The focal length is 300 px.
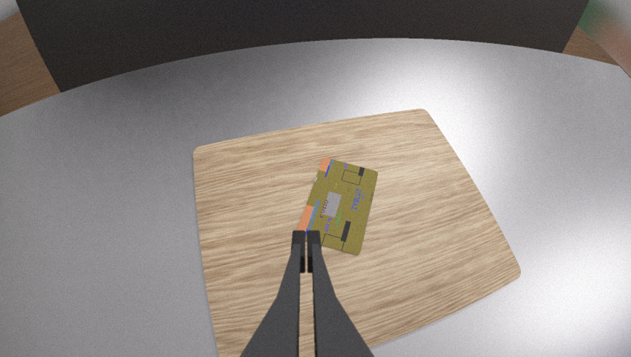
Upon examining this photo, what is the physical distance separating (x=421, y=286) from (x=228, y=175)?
19.3 centimetres

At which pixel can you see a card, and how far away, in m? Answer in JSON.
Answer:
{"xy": [340, 205], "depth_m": 0.257}

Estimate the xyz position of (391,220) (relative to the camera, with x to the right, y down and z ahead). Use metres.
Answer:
(0.065, 0.036, 0.252)

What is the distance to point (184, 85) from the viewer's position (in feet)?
1.14

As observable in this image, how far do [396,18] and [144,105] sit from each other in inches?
24.10

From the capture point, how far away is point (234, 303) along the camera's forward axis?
20.5 centimetres

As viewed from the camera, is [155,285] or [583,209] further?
[583,209]

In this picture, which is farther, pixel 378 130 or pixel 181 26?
pixel 181 26

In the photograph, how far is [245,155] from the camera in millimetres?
284

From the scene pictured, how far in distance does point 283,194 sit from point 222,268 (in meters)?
0.08

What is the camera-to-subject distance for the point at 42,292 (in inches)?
7.35

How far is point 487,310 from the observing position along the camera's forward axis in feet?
0.69

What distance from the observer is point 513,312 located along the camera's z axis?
207 millimetres

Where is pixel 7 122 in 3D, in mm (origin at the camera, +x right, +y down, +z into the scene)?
(-506, -92, 308)

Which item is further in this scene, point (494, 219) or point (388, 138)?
point (388, 138)

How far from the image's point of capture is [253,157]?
0.928 ft

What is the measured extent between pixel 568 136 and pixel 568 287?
0.25 m

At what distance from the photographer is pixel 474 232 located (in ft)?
0.81
